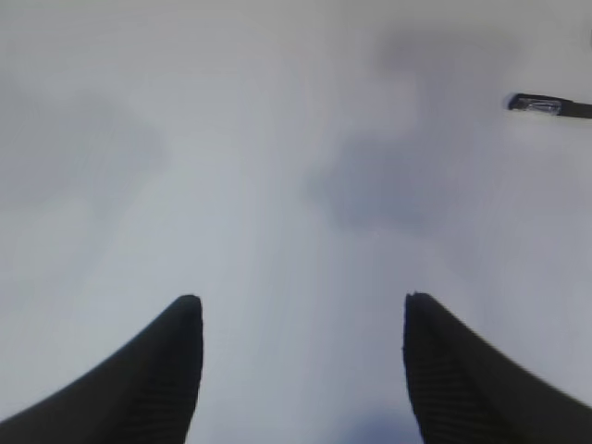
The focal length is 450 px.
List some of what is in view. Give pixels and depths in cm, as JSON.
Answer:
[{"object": "pen", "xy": [548, 105], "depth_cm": 33.5}]

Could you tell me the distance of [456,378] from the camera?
0.086 meters

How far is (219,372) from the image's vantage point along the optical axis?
0.298 meters

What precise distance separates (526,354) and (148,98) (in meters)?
0.317

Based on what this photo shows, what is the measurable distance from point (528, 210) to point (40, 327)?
340 mm

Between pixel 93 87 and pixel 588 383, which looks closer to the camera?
pixel 93 87

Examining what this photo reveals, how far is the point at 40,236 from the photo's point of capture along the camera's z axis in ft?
0.951

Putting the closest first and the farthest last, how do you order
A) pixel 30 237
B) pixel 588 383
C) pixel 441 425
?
pixel 441 425
pixel 30 237
pixel 588 383

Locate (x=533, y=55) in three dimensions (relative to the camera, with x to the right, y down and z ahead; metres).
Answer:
(0.177, -0.112, 0.342)

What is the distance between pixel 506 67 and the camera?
0.338m

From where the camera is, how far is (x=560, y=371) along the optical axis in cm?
32.9

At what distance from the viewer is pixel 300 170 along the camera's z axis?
31.4 centimetres

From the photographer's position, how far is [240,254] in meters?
0.305

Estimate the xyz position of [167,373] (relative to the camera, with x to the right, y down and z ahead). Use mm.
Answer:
(-26, 34, 92)

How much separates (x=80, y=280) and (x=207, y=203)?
93 millimetres

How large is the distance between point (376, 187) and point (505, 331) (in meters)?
0.137

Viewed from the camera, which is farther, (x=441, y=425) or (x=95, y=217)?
(x=95, y=217)

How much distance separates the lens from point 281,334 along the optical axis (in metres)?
0.305
